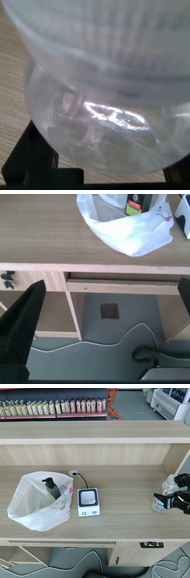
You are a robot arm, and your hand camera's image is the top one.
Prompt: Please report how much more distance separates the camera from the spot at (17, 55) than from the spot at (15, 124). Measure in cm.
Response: Approximately 3.4 cm

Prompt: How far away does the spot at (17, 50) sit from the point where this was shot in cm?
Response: Approximately 24.0 cm

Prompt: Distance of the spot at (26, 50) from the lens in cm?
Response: Approximately 23.7 cm

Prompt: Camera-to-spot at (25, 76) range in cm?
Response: Approximately 22.1 cm

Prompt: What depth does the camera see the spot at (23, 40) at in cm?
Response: Approximately 24.3 cm

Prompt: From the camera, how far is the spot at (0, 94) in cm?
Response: Approximately 21.8 cm

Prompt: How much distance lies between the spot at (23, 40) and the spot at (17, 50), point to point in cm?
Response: Approximately 1.8 cm

